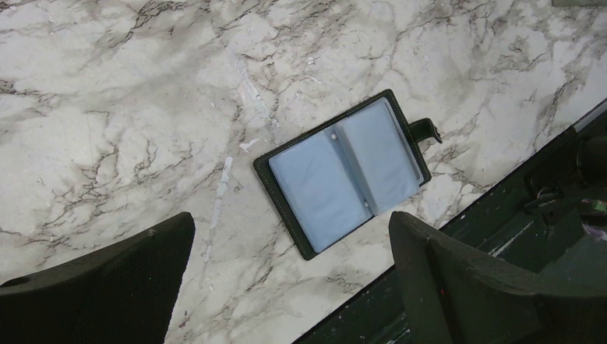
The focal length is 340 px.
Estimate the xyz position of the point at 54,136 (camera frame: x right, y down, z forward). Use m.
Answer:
(-0.185, -0.027, 0.251)

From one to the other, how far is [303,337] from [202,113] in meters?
0.221

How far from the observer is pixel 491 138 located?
380 millimetres

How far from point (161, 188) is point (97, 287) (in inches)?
8.09

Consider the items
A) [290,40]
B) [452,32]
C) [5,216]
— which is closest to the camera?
[5,216]

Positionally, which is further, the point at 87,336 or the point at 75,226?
the point at 75,226

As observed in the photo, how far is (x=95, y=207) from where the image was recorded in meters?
0.259

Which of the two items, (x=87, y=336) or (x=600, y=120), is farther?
(x=600, y=120)

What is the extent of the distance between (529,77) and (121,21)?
43.4cm

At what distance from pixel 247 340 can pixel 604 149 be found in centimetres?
44.1

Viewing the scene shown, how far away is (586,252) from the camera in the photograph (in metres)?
0.420

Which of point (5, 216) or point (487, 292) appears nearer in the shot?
point (487, 292)

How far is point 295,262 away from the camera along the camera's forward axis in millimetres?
308

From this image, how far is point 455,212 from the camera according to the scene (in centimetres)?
36.2

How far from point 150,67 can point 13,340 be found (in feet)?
0.830

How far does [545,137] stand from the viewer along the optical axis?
15.98 inches

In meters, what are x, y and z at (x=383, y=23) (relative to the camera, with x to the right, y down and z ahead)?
(0.081, -0.149, 0.338)

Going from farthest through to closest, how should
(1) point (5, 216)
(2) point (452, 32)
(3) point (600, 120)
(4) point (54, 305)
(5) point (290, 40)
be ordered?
(3) point (600, 120) > (2) point (452, 32) > (5) point (290, 40) > (1) point (5, 216) > (4) point (54, 305)

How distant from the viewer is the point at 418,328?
113 mm

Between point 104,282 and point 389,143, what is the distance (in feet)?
0.918

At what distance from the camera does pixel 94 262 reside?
0.088 meters

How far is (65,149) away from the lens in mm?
253

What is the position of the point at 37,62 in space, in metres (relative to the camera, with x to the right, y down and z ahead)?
(-0.195, -0.081, 0.249)
